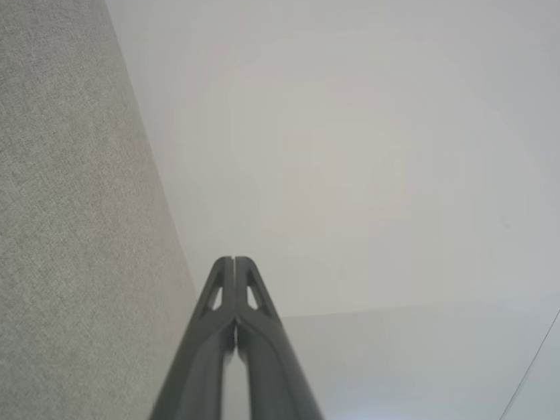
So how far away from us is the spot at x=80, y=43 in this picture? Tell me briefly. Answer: The depth of the spot at x=80, y=43 is 0.247 m.
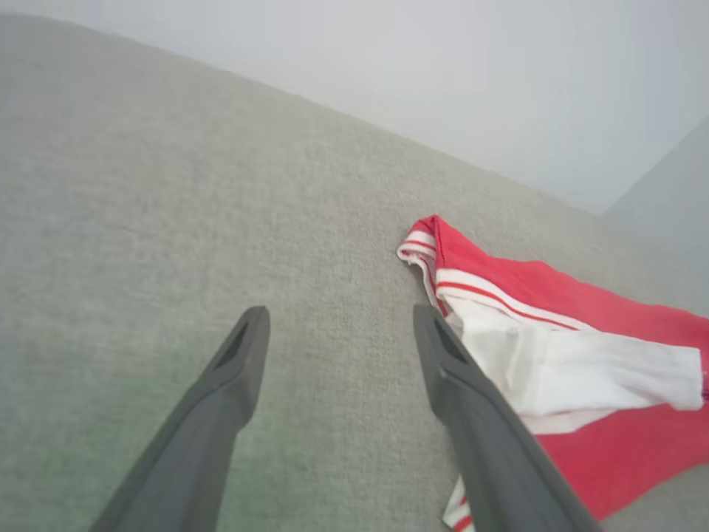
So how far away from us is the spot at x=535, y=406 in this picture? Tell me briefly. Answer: The depth of the spot at x=535, y=406 is 0.170 m.
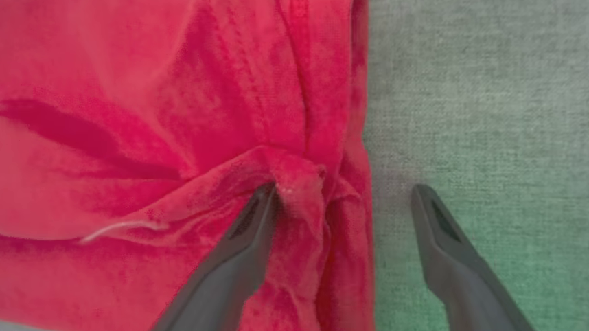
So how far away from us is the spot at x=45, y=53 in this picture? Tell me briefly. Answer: The depth of the spot at x=45, y=53 is 0.124 m.
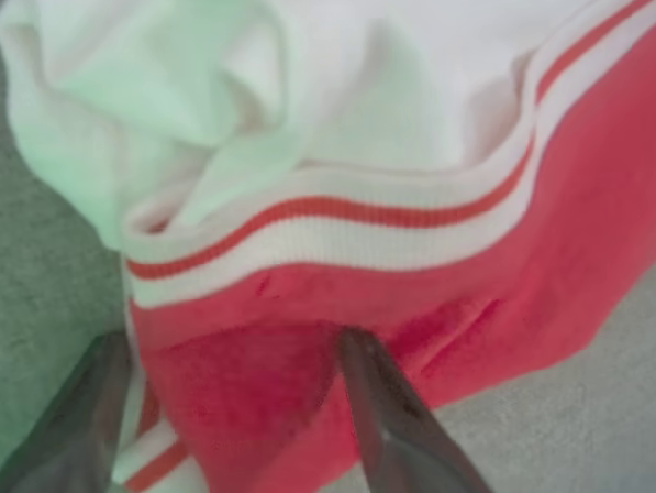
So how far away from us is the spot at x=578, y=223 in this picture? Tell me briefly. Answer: The depth of the spot at x=578, y=223 is 0.137 m.
